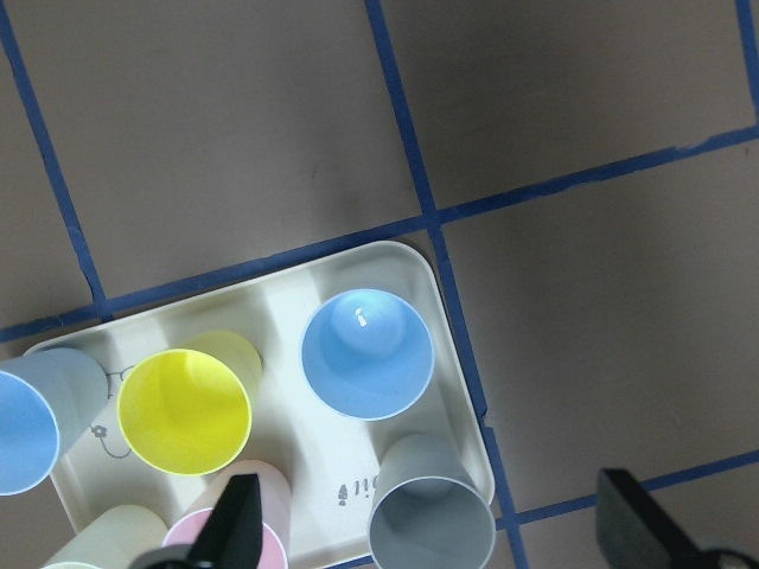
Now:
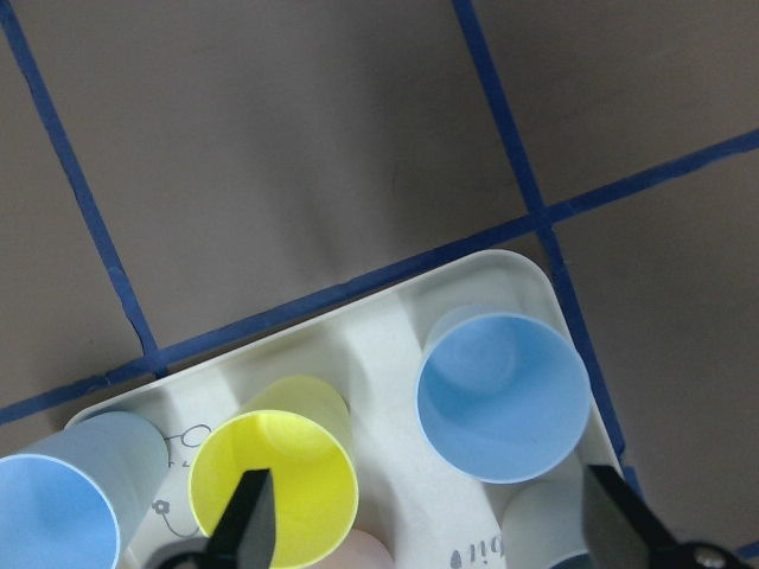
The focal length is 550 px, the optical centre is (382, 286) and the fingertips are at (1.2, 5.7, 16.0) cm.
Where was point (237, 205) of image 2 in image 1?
[181, 185]
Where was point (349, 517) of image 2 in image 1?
[242, 440]
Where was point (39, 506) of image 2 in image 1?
out of view
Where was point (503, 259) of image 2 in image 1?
[397, 249]
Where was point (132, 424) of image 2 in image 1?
[79, 359]
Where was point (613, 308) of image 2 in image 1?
[485, 298]
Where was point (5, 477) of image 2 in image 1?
out of view
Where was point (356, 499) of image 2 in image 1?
[249, 427]
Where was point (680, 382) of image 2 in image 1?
[533, 362]
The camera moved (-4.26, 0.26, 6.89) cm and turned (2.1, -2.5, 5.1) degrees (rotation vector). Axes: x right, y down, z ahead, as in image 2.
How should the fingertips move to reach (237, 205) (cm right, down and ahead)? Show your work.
In image 1: (181, 185)
Lens distortion: small
Corrected for the turn = (181, 185) rotated by (-2.1, 2.5, -5.1) degrees = (202, 224)
Disparity in x = 202 − 237 = -35 px
Pixels from centre = 202 − 382 = -180 px
Depth = (focal length × move right − pixels from centre × move ahead) ÷ disparity = (550 × (-4.26) − (-180) × 6.89) ÷ (-35) = (-2343 − (-1240.2)) ÷ (-35) = -1102.8 ÷ (-35) = 31.5 cm
Right of the camera = (x − centre x) × depth ÷ focal length = (237 − 382) × 31.5 ÷ 550 = -8.3 cm
Down from the camera = (y − centre y) × depth ÷ focal length = (205 − 286) × 31.5 ÷ 550 = -4.6 cm
Offset = (right, down, depth) − fingertips = (-8.3, -4.6, 31.5) − (1.2, 5.7, 16.0) = (-9.5, -10.3, 15.5) cm
Would closing now pinch that exact spot? no
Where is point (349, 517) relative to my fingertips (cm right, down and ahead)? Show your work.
In image 1: (242, 440)
Lens distortion: small
Corrected for the turn = (242, 440) rotated by (-2.1, 2.5, -5.1) degrees = (281, 471)
Disparity in x = 281 − 349 = -68 px
Pixels from centre = 281 − 382 = -101 px
Depth = (focal length × move right − pixels from centre × move ahead) ÷ disparity = (550 × (-4.26) − (-101) × 6.89) ÷ (-68) = (-2343 − (-695.89)) ÷ (-68) = -1647.11 ÷ (-68) = 24.2 cm
Right of the camera = (x − centre x) × depth ÷ focal length = (349 − 382) × 24.2 ÷ 550 = -1.5 cm
Down from the camera = (y − centre y) × depth ÷ focal length = (517 − 286) × 24.2 ÷ 550 = 10.2 cm
Offset = (right, down, depth) − fingertips = (-1.5, 10.2, 24.2) − (1.2, 5.7, 16.0) = (-2.7, 4.5, 8.2) cm
Would closing now pinch that exact spot? no
